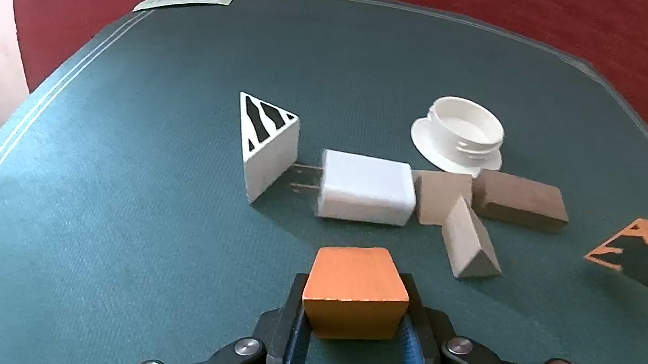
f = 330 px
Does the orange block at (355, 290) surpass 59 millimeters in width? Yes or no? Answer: No
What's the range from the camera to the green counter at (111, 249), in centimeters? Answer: 12.6 centimeters
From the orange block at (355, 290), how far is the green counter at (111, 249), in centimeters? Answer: 12.0 centimeters
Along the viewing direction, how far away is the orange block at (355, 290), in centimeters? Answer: 9.6 centimeters
